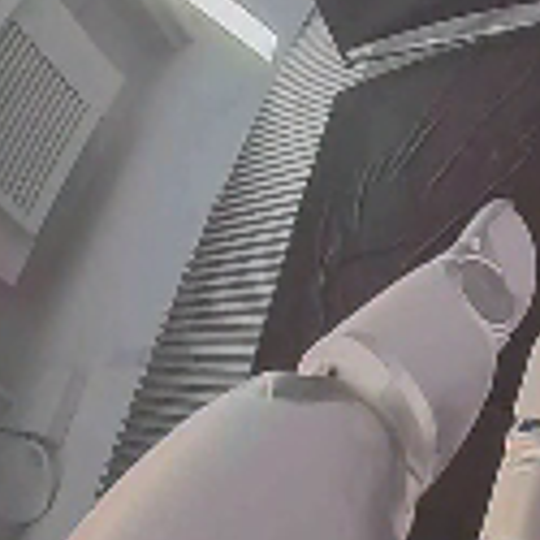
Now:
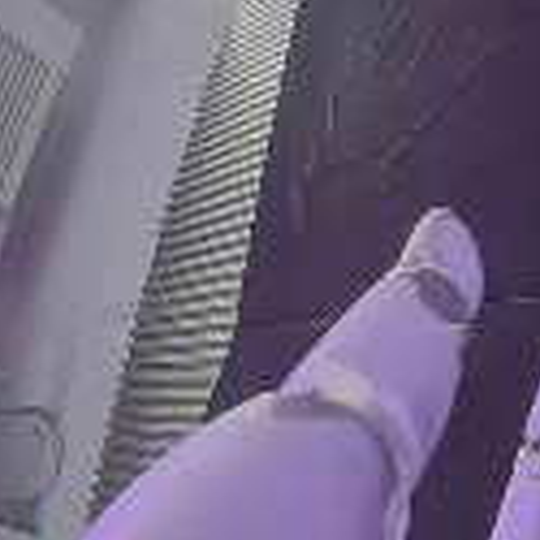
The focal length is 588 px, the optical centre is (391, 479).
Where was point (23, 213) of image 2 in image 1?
[47, 241]
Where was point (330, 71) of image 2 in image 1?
[361, 164]
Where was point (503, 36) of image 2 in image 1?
[528, 158]
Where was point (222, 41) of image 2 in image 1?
[258, 114]
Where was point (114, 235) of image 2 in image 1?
[133, 282]
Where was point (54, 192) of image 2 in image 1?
[78, 228]
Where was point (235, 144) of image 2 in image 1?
[262, 218]
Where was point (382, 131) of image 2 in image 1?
[405, 231]
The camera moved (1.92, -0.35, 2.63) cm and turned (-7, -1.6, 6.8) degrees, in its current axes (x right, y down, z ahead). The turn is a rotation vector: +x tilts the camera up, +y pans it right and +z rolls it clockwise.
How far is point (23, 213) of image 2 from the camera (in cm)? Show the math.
In image 1: (47, 241)
Lens distortion: too large to triangulate
Depth by eye ~ 152.8 cm
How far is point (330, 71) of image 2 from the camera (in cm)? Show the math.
In image 1: (361, 164)
Lens distortion: too large to triangulate
Depth by eye ~ 105.9 cm
